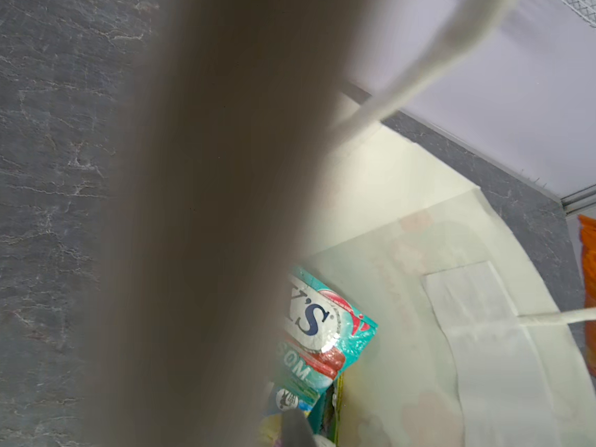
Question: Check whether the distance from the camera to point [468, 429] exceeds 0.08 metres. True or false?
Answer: True

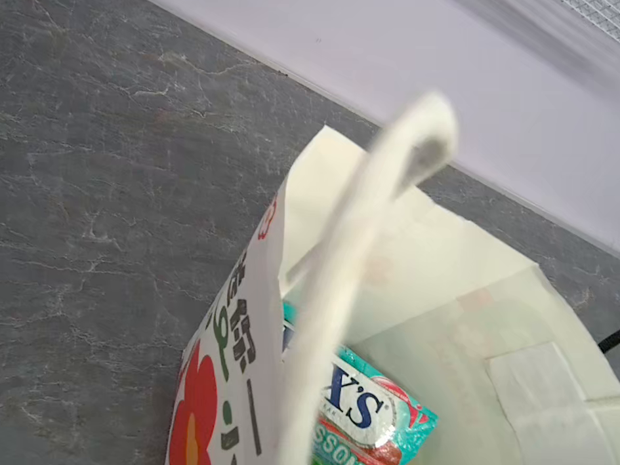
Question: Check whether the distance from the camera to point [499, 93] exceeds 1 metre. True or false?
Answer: False

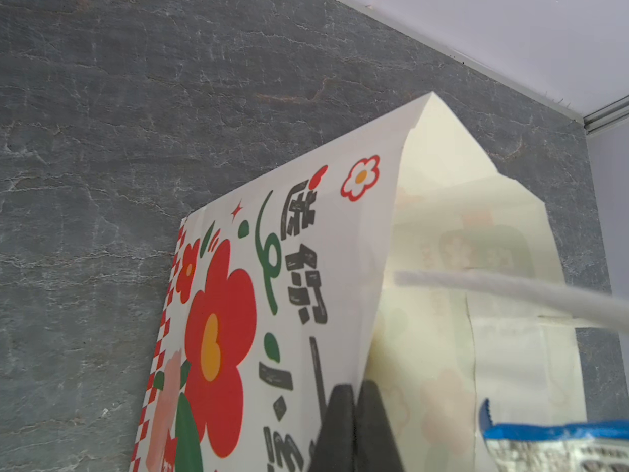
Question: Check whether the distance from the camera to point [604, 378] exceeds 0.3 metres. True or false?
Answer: True

